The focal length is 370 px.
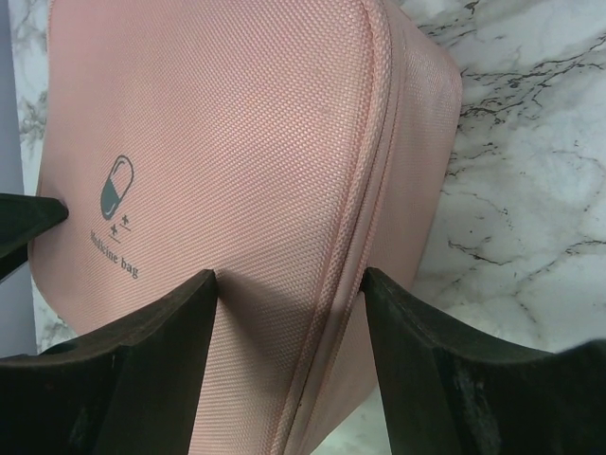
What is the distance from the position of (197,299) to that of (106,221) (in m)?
0.10

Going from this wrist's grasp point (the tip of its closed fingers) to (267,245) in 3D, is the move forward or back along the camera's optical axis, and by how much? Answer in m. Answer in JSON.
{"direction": "back", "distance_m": 0.022}

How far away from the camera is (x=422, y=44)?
0.14 meters

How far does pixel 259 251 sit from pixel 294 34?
71 mm

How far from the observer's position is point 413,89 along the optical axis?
0.406ft

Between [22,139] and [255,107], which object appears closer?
[255,107]

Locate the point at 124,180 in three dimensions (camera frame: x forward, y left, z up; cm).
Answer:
(17.9, 8.8, 2.4)

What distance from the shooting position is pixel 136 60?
168 mm

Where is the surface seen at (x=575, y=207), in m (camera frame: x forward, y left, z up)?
(0.156, -0.114, 0.009)

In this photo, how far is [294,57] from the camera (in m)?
0.12

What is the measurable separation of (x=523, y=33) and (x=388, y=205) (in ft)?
0.35

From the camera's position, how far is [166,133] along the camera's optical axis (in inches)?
6.12

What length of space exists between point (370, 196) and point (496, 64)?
0.365 feet

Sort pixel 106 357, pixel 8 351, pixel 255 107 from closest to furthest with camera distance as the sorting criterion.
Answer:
pixel 106 357 → pixel 255 107 → pixel 8 351

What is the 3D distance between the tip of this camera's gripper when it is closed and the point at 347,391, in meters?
0.06

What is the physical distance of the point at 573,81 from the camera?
153 millimetres

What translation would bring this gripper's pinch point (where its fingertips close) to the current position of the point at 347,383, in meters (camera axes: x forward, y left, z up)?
(0.016, -0.025, -0.049)

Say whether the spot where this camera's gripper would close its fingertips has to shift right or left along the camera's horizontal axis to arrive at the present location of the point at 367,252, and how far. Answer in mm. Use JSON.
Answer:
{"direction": "right", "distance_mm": 26}

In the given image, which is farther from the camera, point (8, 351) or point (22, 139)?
point (8, 351)

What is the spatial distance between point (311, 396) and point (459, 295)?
97mm

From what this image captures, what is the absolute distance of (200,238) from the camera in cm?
14.7

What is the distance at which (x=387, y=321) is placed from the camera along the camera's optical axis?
10.8cm

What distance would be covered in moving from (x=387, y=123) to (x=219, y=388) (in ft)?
0.38

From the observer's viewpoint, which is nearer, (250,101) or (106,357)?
(106,357)

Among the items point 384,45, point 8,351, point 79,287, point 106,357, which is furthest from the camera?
point 8,351

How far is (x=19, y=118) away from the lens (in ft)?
1.80

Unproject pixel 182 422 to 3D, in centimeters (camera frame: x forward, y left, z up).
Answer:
(10.6, 3.5, -5.5)
